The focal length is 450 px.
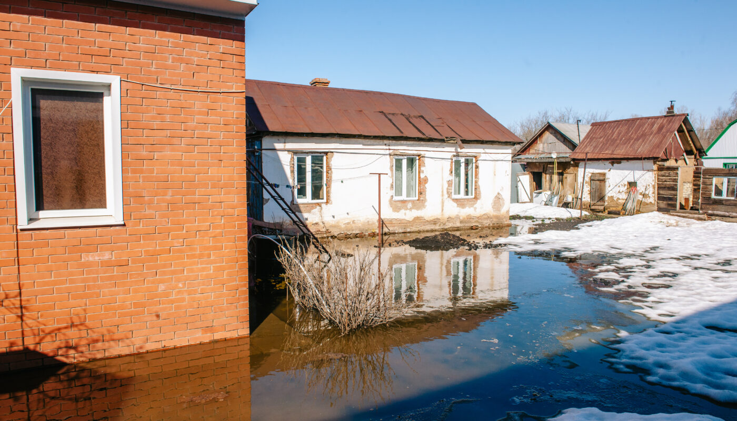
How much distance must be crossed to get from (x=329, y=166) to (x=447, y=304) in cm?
842

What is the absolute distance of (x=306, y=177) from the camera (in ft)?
47.9

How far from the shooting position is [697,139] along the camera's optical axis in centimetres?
2330

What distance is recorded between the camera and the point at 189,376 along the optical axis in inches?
184

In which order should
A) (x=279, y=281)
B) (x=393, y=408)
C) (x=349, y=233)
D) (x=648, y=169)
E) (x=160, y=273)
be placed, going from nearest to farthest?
(x=393, y=408) < (x=160, y=273) < (x=279, y=281) < (x=349, y=233) < (x=648, y=169)

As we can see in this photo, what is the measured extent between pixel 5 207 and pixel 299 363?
3.38 m

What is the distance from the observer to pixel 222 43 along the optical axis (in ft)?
17.6

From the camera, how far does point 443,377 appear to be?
4.79m

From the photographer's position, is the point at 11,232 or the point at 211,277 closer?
the point at 11,232

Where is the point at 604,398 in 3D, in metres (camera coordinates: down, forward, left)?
(1.81, 4.35, -2.27)

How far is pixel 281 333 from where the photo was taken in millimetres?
6121

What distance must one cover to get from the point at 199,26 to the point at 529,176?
82.3ft

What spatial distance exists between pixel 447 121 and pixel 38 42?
51.3 feet

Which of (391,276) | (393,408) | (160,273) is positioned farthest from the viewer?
(391,276)

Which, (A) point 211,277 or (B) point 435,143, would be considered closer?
(A) point 211,277

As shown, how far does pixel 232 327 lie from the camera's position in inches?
218

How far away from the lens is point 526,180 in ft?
90.4

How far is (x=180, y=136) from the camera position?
519 cm

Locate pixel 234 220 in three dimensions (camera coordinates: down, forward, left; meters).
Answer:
(0.12, 5.48, 1.62)

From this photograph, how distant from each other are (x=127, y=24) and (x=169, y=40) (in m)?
0.43

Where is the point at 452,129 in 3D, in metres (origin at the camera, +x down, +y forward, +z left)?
(-3.23, 17.95, -3.33)

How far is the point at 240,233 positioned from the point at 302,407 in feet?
7.46
